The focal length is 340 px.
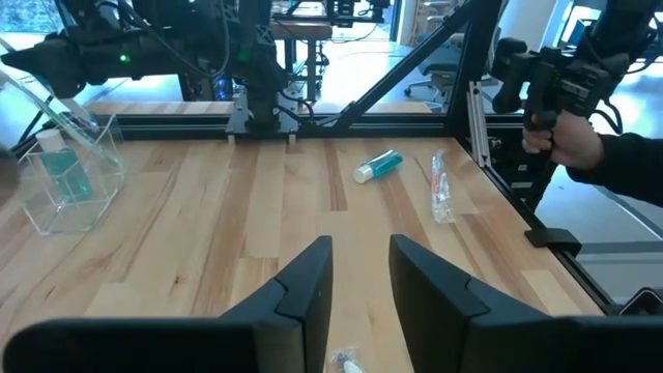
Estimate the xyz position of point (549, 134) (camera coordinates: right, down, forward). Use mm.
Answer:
(254, -65, 392)

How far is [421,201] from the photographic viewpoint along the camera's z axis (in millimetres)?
468

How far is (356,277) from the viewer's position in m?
0.353

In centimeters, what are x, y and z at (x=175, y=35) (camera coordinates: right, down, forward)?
(-19.8, -19.3, 41.7)

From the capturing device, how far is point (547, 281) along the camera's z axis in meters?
0.356

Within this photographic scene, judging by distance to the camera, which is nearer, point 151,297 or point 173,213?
point 151,297

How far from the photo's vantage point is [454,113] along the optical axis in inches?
24.23

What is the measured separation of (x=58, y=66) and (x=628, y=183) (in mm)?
677

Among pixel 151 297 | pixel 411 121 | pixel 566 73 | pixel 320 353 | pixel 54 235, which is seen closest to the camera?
pixel 320 353

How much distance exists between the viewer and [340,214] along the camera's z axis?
1.439 ft

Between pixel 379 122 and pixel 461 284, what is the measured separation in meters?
0.591

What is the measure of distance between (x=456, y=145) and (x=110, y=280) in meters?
0.555

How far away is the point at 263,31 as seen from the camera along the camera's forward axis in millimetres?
514

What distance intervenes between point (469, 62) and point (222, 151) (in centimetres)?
44.3

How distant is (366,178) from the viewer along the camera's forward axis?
496 mm

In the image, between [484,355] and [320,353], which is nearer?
[484,355]

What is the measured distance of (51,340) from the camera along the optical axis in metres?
0.035
